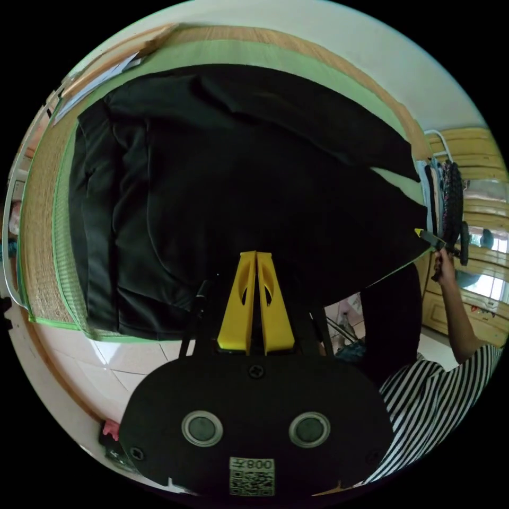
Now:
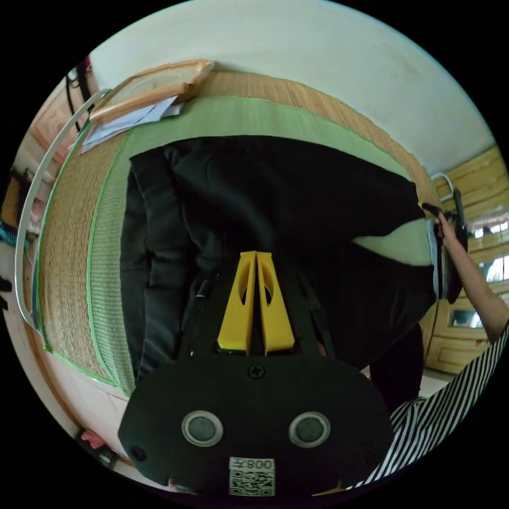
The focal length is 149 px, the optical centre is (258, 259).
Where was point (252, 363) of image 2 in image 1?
on the gripper
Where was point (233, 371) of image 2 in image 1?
on the gripper
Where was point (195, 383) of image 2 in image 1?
on the gripper
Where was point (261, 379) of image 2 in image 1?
on the gripper
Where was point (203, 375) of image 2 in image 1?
on the gripper
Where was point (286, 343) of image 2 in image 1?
on the gripper
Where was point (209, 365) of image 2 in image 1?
on the gripper
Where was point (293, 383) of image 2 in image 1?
on the gripper
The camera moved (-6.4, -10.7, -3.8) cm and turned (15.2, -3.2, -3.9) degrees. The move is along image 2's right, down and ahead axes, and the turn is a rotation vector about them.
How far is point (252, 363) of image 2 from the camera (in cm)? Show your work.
Match in image 1: it moves with the camera, so can't triangulate
Depth ≈ 4.9 cm
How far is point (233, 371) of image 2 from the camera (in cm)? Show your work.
Match in image 1: it moves with the camera, so can't triangulate
Depth ≈ 4.6 cm
